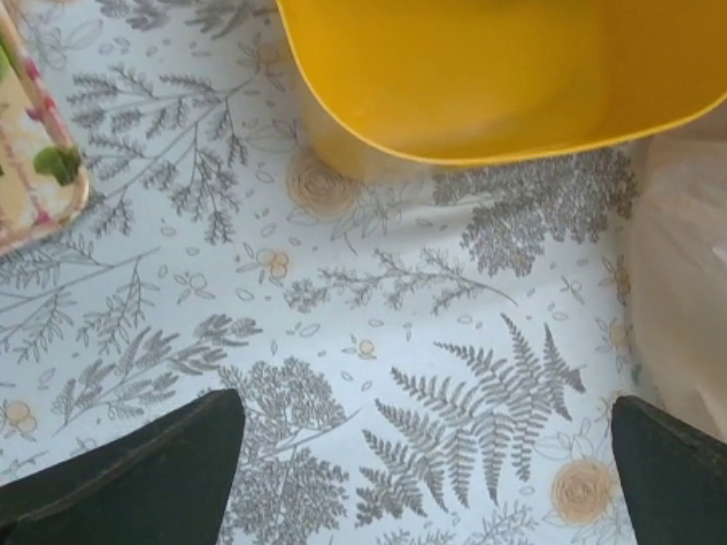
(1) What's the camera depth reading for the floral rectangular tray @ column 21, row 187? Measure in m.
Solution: 0.302
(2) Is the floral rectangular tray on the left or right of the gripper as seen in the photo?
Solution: left
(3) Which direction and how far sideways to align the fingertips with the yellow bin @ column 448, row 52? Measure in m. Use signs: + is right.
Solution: 0.010
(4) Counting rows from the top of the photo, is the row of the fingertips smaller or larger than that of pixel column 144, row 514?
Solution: Smaller.
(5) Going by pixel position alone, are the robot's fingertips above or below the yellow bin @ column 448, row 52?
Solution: Below.
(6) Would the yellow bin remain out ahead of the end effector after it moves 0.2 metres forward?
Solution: Yes.
